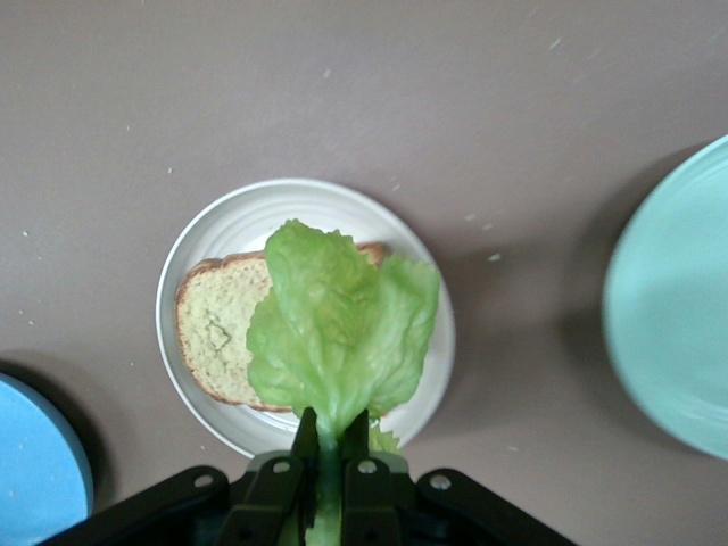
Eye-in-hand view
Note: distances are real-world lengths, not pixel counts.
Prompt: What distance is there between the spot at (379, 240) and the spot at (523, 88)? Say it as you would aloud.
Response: Twelve centimetres

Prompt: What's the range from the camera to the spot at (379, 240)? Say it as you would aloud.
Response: Twenty-eight centimetres

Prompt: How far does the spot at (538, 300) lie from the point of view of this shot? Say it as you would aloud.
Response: Twenty-eight centimetres

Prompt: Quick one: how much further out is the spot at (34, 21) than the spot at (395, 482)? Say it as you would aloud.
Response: Nineteen centimetres

